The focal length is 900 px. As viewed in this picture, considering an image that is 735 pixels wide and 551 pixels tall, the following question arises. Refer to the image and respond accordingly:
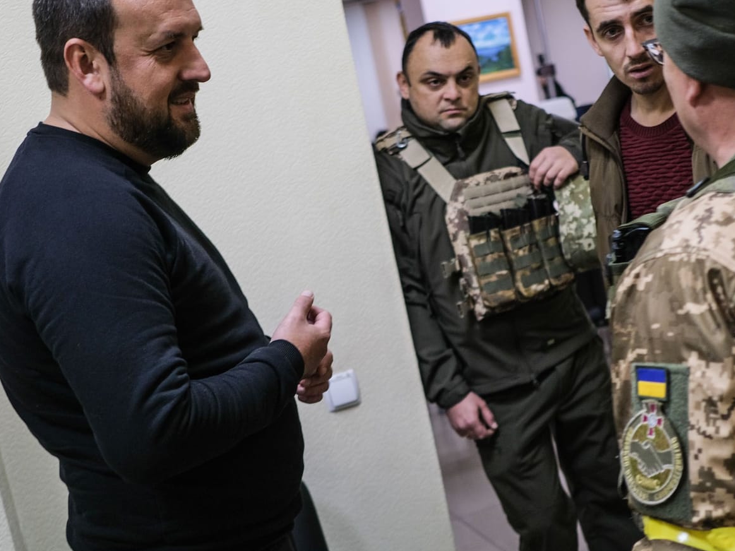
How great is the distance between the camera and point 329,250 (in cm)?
224

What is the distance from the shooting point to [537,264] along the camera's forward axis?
2.28 meters

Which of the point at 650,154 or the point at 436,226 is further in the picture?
the point at 436,226

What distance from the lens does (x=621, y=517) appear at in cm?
237

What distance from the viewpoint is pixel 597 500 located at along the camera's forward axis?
2.39m

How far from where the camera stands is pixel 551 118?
8.10 feet

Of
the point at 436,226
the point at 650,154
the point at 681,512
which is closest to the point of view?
the point at 681,512

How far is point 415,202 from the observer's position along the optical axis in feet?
7.68

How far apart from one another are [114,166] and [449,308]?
1.26m

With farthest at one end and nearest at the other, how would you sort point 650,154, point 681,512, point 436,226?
point 436,226, point 650,154, point 681,512

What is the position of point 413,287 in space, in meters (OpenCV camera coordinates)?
(0.12, 0.03, 2.35)

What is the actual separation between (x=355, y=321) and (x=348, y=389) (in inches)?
6.7

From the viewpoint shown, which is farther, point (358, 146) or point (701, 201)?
point (358, 146)

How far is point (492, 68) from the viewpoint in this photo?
5.31 meters

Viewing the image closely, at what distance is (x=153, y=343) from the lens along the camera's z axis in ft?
3.51

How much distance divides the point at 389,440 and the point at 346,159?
723 mm

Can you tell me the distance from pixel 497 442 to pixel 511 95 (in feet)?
3.09

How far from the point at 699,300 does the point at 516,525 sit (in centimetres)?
158

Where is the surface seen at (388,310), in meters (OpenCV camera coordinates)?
(0.05, 0.09, 2.28)

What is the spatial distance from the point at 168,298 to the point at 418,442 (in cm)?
131

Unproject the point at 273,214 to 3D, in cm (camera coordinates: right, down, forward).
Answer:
(-23, -15, 220)

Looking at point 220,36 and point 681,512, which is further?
point 220,36

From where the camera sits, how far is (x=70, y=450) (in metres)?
1.27
